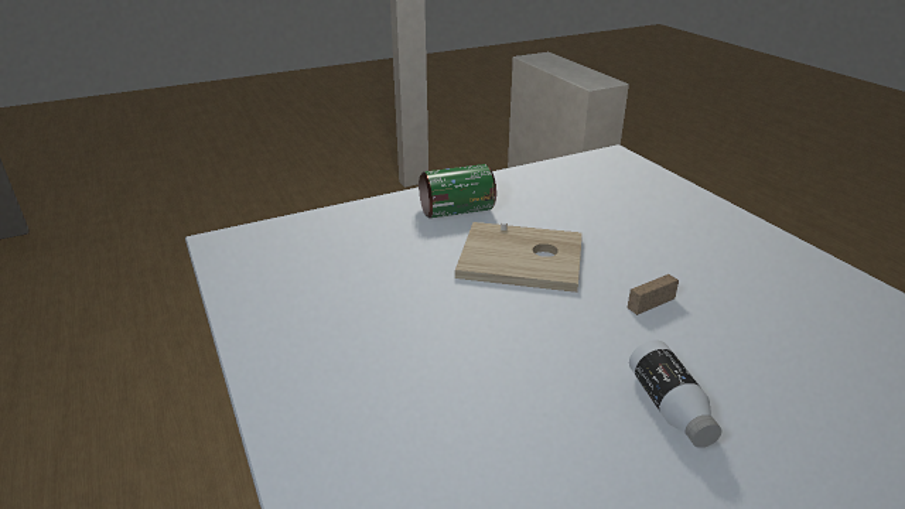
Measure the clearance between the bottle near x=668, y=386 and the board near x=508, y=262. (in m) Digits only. 0.164
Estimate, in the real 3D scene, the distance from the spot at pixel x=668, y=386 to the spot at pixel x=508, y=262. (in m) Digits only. 0.309
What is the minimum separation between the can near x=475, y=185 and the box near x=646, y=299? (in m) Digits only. 0.290
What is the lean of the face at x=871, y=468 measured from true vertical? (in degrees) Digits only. 90
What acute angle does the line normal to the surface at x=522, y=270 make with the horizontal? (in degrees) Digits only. 88
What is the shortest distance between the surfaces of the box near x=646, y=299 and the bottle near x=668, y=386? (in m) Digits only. 0.101
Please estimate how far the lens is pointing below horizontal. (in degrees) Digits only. 31
